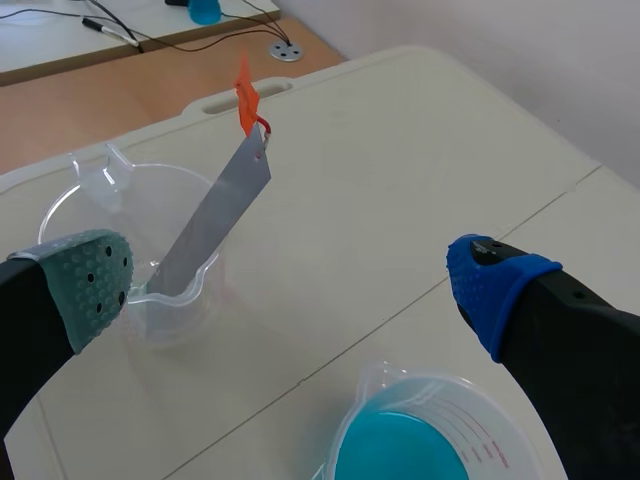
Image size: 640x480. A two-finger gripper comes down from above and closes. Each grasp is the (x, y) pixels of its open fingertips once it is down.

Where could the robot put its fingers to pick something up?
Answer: [[129, 218], [264, 108]]

